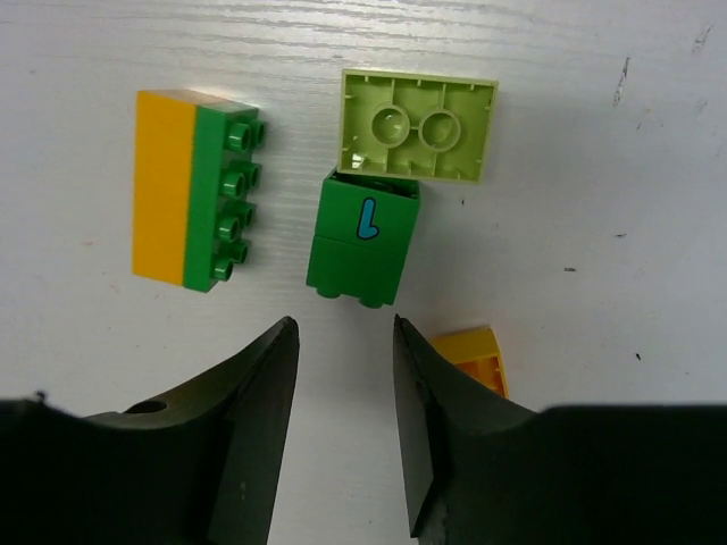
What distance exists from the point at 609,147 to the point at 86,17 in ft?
0.627

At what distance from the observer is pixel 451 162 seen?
144 mm

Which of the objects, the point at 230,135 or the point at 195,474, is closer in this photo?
the point at 195,474

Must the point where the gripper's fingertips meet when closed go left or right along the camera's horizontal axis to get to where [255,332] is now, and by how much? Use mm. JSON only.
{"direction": "left", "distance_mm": 43}

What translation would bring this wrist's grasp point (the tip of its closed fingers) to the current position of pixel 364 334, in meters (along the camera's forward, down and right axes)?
(0.047, 0.008, 0.006)

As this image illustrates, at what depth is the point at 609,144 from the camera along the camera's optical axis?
0.514 feet

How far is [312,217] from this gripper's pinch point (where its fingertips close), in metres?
0.052

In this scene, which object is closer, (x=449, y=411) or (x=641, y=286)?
(x=449, y=411)

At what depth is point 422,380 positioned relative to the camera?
0.092 m

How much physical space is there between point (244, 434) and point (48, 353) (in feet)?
0.634

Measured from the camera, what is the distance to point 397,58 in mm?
152

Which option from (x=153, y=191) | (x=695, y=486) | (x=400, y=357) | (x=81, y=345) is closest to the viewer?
(x=695, y=486)

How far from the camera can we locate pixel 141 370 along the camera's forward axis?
0.217m

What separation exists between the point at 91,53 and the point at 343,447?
0.200 meters

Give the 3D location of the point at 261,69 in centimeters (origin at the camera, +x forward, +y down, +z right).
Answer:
(15.7, -7.5, -3.6)

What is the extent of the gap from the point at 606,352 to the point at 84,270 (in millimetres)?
232

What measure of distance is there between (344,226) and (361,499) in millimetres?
164

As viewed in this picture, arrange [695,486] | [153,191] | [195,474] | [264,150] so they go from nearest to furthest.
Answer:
1. [695,486]
2. [195,474]
3. [153,191]
4. [264,150]

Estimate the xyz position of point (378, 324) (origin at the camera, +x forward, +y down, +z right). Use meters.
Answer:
(0.194, 0.019, 0.007)

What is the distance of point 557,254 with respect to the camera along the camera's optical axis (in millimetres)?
175

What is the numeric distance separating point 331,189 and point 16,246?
155 millimetres

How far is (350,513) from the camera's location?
0.798ft

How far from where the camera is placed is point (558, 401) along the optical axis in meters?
0.202

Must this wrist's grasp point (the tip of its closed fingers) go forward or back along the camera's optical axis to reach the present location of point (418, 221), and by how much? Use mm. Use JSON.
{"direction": "forward", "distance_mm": 25}

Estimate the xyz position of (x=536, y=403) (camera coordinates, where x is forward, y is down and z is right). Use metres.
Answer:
(0.203, 0.057, 0.079)

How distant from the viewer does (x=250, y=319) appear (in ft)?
0.654

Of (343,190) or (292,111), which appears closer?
(343,190)
